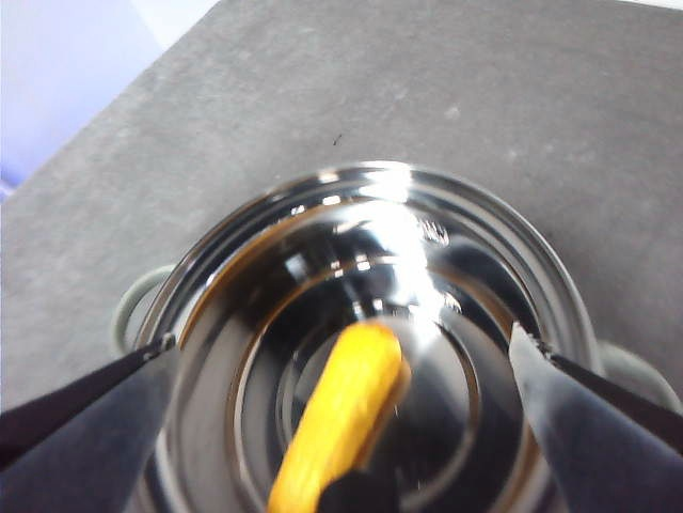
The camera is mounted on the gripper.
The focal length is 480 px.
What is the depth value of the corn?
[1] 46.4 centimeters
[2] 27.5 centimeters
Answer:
[2] 27.5 centimeters
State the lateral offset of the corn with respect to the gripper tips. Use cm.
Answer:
Left 0.4 centimeters
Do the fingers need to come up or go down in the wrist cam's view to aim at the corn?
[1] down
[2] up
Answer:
[1] down
